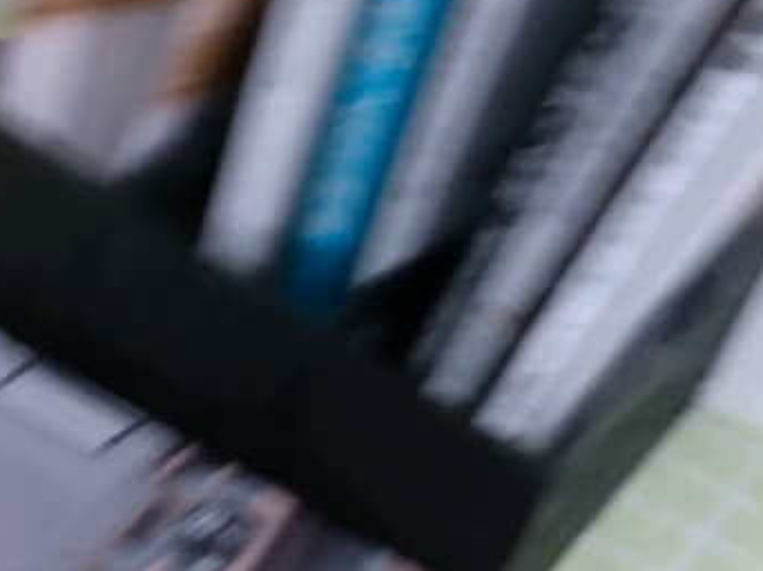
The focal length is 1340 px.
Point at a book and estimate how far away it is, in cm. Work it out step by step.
Position in the image: (331, 242)
Endpoints: (333, 100), (404, 127)
Apparent span = sqrt((404 - 333)^2 + (127 - 100)^2) = 76 px
Actual span: about 2.3 cm
Distance from the camera = focal length * actual span / apparent span = 1340 * 2.3 / 76 = 40.6 cm
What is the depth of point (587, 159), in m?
0.35
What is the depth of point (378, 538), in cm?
39.1
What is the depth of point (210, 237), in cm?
43.5
